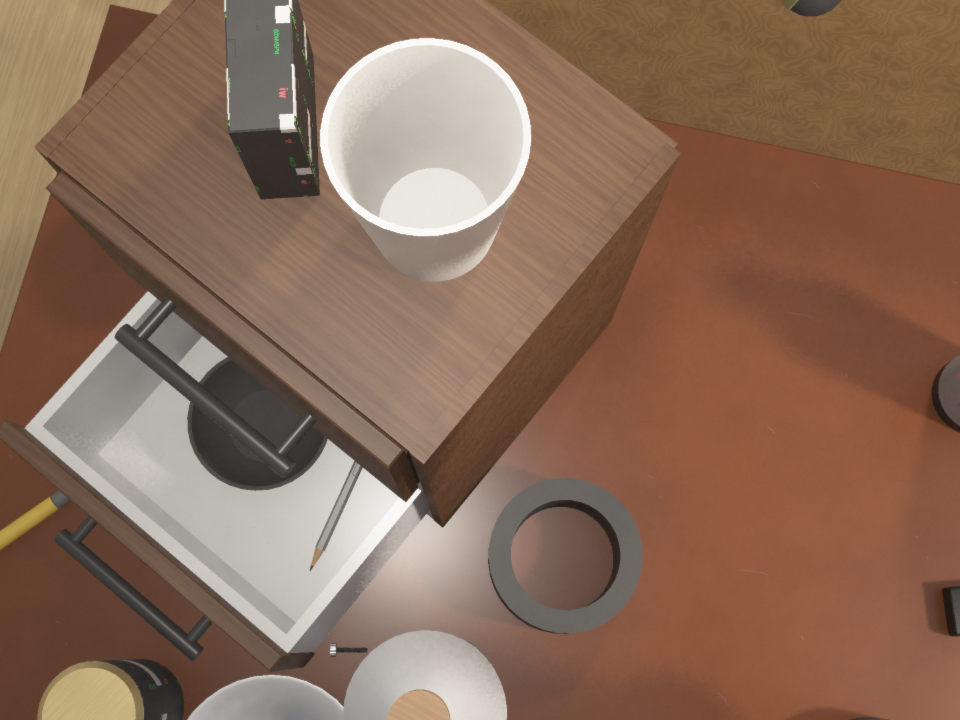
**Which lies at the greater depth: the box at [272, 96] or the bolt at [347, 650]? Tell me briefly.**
That would be the bolt.

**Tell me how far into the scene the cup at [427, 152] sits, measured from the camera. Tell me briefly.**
Somewhere near 0.620 m.

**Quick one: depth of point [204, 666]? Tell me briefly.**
Somewhere near 0.920 m.

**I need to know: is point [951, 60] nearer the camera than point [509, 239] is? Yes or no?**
No

